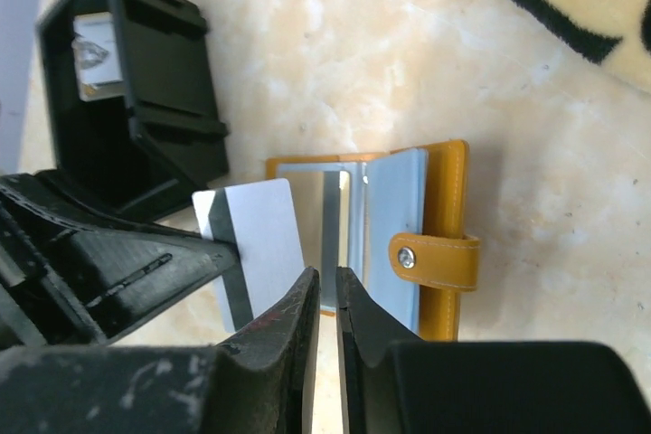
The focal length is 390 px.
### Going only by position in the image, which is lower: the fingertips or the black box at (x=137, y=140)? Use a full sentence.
In the image, the fingertips appear lower than the black box at (x=137, y=140).

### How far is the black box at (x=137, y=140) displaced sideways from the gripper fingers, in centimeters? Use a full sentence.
Seen from the wrist camera, the black box at (x=137, y=140) is offset from the fingertips by 12.0 cm left.

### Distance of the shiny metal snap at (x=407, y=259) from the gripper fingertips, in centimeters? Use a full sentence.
The straight-line distance between the gripper tips and the shiny metal snap at (x=407, y=259) is 4.0 cm.

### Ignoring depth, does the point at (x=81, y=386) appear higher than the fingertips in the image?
No.

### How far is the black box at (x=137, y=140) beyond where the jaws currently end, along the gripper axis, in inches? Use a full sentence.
For the fingertips to be even with the black box at (x=137, y=140), the arm must advance 4.4 in.

